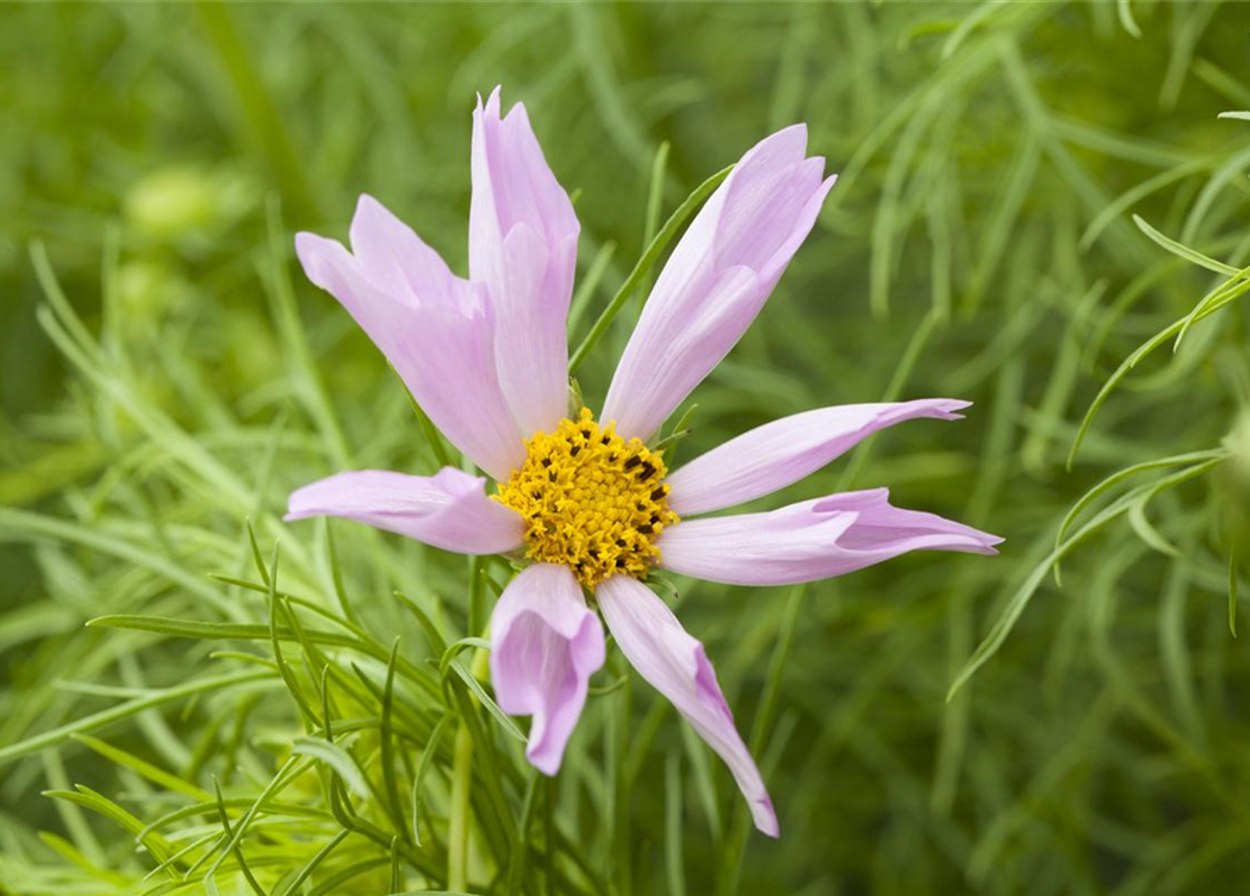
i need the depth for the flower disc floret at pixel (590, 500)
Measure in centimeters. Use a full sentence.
From the lens, the flower disc floret at pixel (590, 500) is about 19.8 cm away.
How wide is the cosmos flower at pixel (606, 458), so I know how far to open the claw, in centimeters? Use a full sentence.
The breadth of the cosmos flower at pixel (606, 458) is about 7.0 cm.
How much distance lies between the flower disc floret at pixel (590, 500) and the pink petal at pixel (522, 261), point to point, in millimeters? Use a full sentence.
The 3D distance between the flower disc floret at pixel (590, 500) and the pink petal at pixel (522, 261) comes to 22 mm.
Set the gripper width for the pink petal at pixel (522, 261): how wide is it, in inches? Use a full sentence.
To fit around the pink petal at pixel (522, 261), the fingers should spread 0.4 in.
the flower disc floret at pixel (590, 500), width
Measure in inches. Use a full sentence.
The flower disc floret at pixel (590, 500) measures 0.6 in across.
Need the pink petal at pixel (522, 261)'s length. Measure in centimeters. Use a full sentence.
Measured end to end, the pink petal at pixel (522, 261) is approximately 3.1 cm.
